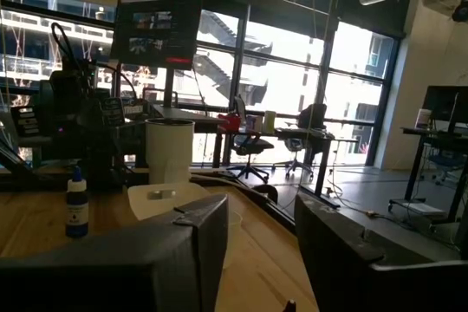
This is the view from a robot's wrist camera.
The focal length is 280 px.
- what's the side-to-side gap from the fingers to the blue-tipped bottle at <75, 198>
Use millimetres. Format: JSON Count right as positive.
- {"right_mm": -277}
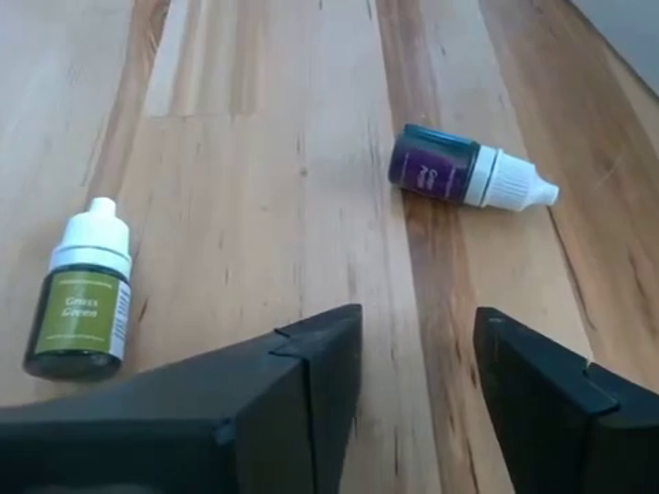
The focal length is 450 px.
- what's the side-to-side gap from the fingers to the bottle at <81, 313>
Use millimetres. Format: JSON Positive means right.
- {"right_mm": -81}
